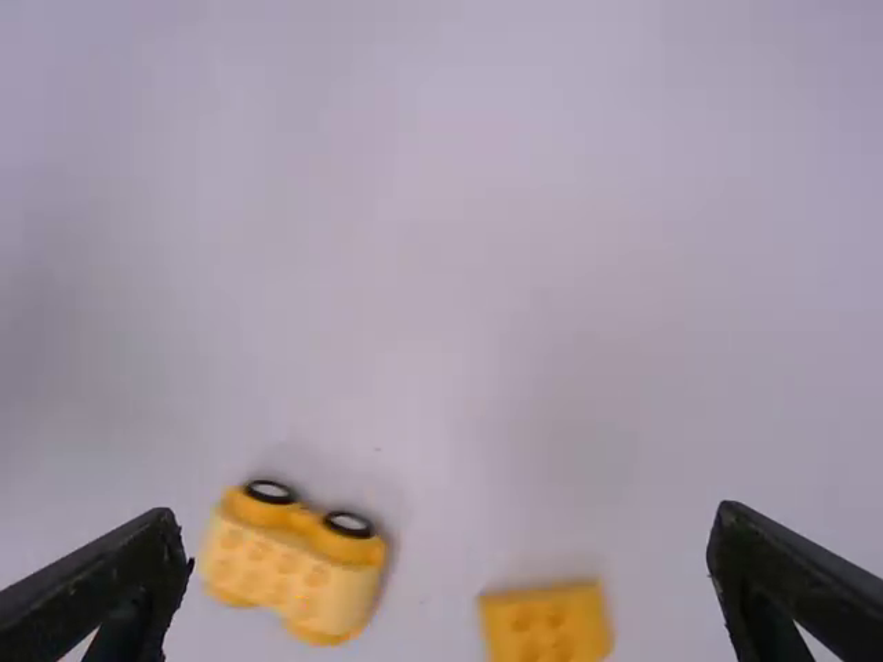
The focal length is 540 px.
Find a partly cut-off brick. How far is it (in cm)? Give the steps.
Position in the image: (548, 626)
Edge pixels: (479, 619), (611, 619)
Apparent size = 611 − 479 = 132 px
Real size ≈ 6.4 cm
Depth = focal length × real size / apparent size = 540 × 6.4 / 132 = 26.2 cm
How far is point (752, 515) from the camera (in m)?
0.08
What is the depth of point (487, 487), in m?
0.28
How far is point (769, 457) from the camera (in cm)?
25.7
